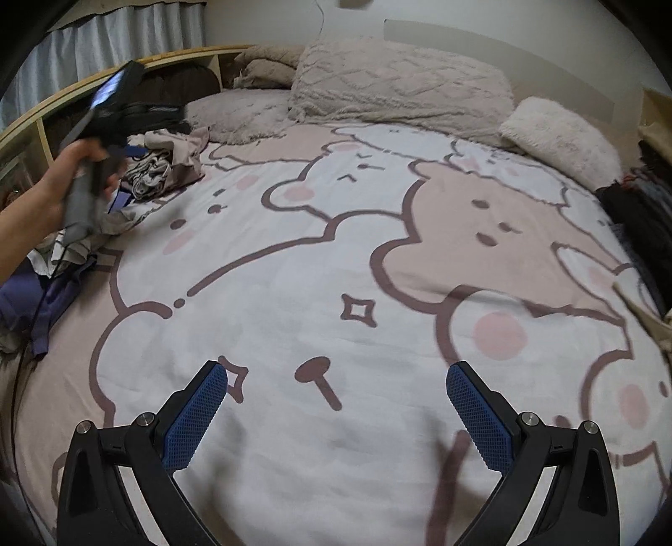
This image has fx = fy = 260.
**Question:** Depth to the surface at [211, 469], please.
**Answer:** 11 cm.

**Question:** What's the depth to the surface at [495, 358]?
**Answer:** Estimated at 15 cm.

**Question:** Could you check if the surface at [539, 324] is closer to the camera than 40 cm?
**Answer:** yes

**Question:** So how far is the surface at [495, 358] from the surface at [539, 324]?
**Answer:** I'd say 6 cm.

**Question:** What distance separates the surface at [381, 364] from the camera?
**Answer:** It's 15 cm away.

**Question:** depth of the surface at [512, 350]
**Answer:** It's about 15 cm away.

